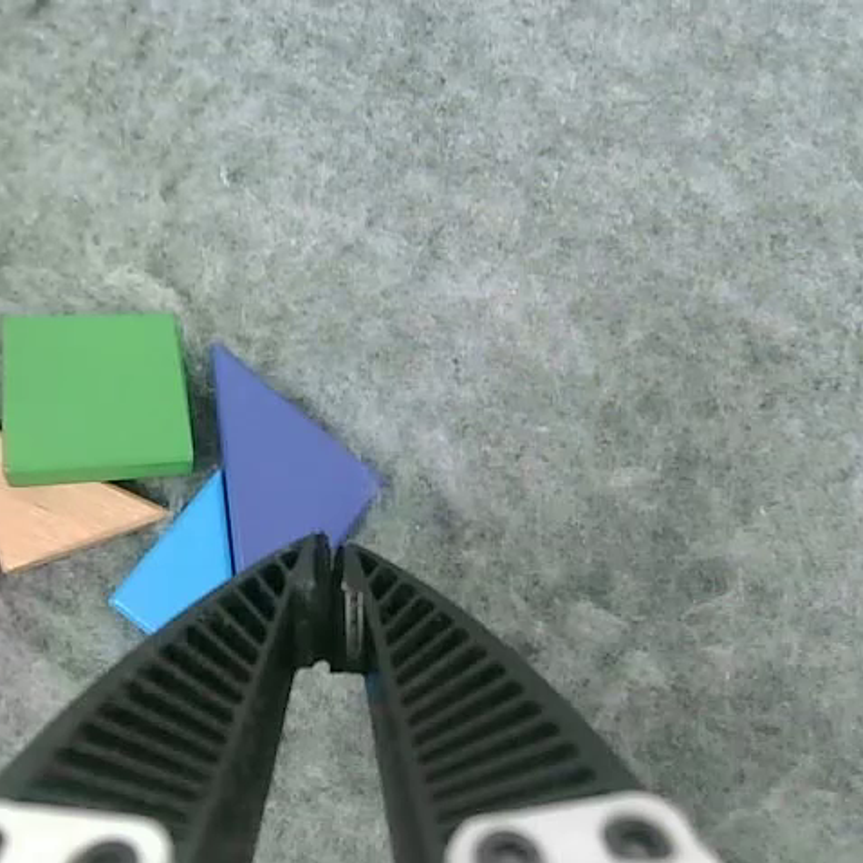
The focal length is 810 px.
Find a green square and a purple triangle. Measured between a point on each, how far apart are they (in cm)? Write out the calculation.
Green square: at (92, 383), depth ≈ 16.5 cm
Purple triangle: at (296, 486), depth ≈ 17.2 cm
Difference in the image plane ≈ 4.6 cm
Depth difference = 17.2 − 16.5 = 0.7 cm
Straight-line distance = √(difference in the image plane² + depth difference²) = √(4.6² + 0.7²) = 4.7 cm
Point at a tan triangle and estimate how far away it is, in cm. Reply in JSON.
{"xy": [44, 522], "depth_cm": 16.2}
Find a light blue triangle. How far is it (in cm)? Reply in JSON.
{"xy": [185, 567], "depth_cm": 16.4}
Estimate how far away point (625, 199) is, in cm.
21.5
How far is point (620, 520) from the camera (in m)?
0.191
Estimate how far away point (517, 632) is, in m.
0.180
